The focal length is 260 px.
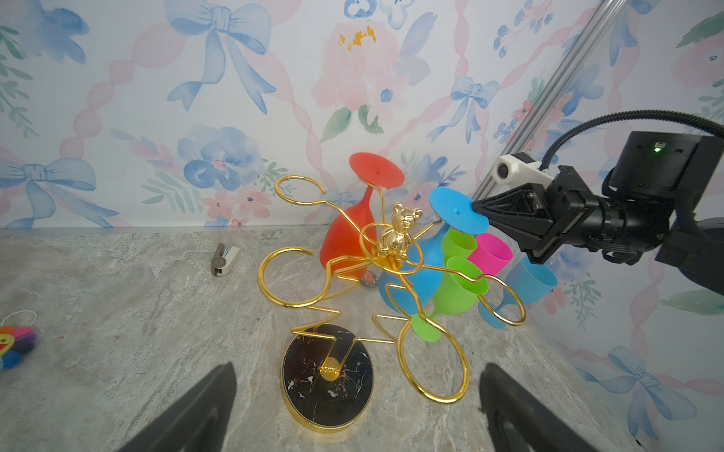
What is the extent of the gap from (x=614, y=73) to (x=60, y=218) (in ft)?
3.978

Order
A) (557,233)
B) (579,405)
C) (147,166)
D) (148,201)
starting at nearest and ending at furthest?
(557,233) < (147,166) < (148,201) < (579,405)

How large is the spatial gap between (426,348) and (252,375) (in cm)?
33.3

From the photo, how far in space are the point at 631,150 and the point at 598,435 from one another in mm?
555

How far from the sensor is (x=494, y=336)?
614 mm

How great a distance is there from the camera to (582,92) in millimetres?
678

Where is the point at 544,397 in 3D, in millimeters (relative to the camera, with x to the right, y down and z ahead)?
(382, 337, 536)

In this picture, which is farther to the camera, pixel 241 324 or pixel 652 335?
pixel 652 335

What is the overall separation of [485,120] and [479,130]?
0.091 feet

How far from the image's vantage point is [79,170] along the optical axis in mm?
432

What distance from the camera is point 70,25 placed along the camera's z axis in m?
0.336

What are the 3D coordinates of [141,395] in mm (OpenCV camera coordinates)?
(-296, 213, 331)

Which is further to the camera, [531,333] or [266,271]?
[531,333]

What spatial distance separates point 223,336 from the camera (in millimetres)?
415

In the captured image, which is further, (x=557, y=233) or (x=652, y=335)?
(x=652, y=335)

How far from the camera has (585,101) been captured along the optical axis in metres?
0.672

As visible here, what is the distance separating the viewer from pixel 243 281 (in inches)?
19.67

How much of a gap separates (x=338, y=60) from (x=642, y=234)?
0.509 meters

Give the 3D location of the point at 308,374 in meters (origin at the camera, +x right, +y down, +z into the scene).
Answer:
(-0.085, 0.220, 0.398)

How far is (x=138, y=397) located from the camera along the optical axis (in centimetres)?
32.8

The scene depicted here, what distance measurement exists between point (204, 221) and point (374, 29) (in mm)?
517

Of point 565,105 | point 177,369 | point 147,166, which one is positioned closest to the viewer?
point 177,369

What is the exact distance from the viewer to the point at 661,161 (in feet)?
0.872
